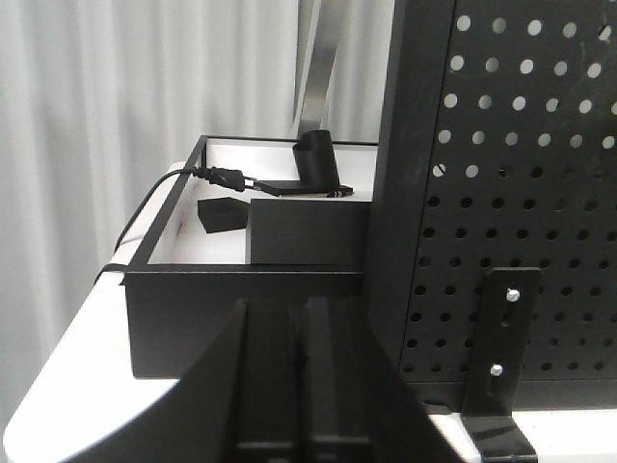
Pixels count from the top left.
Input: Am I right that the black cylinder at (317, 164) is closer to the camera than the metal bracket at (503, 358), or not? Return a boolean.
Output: false
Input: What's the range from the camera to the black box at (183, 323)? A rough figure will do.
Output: 276 mm
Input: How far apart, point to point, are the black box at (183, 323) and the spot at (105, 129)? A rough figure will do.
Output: 723 mm
